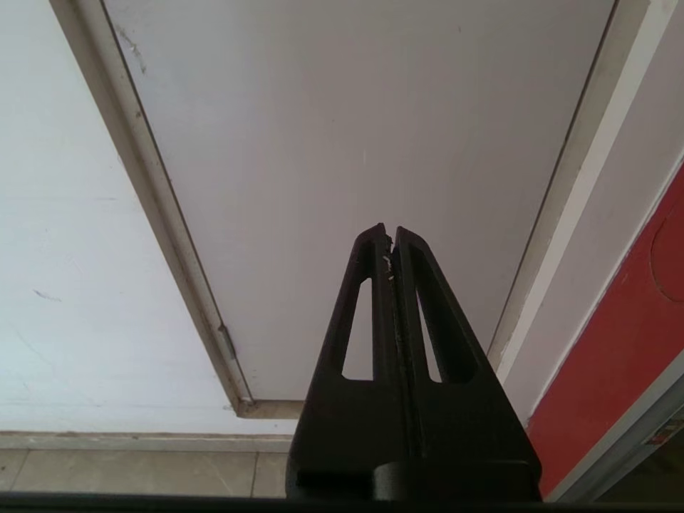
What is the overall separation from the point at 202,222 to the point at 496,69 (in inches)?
16.82

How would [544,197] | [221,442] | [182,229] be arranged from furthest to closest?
[221,442] → [182,229] → [544,197]

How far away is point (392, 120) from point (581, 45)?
0.21 m

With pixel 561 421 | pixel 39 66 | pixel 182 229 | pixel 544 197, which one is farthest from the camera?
pixel 561 421

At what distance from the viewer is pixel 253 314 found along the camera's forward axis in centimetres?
82.0

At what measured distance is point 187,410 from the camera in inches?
41.36

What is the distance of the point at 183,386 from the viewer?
96.5cm

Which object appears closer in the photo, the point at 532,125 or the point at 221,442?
the point at 532,125

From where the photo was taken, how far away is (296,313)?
816 millimetres

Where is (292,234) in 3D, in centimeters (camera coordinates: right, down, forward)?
(-7.0, -3.3, 67.5)

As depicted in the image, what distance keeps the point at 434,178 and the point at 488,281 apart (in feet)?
0.77

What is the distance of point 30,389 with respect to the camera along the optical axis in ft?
3.30

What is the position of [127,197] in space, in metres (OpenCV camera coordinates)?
(-0.274, -0.076, 0.599)

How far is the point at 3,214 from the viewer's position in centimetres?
63.0

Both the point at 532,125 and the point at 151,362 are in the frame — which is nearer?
the point at 532,125

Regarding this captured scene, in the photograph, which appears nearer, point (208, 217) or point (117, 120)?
point (117, 120)

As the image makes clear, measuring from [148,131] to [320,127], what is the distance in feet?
0.68

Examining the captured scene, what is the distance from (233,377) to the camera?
986 mm

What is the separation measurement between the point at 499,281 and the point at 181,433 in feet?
2.82

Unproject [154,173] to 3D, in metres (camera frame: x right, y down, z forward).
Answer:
(-0.241, -0.108, 0.604)

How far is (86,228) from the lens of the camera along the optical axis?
0.64 m

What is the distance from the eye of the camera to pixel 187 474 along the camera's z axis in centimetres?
115.3

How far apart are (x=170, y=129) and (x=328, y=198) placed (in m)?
0.21
